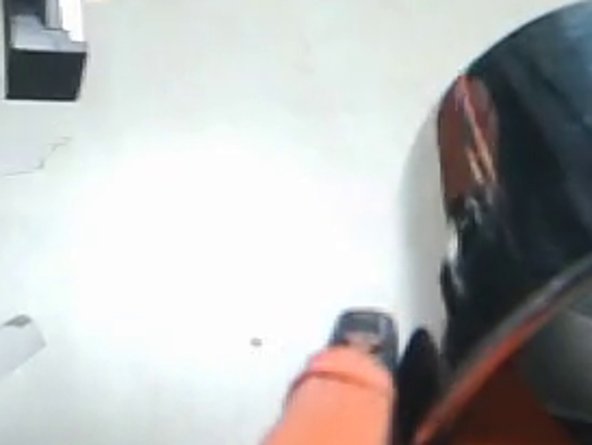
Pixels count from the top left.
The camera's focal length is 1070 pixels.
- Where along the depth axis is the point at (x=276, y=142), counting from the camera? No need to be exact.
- 54 cm
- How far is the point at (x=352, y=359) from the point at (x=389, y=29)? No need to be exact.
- 52 cm
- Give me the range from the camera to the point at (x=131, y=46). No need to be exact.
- 57 cm
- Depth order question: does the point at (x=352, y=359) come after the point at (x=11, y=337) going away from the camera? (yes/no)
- no
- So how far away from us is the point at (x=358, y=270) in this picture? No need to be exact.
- 49 cm
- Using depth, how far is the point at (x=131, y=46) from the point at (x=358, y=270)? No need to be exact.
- 18 cm
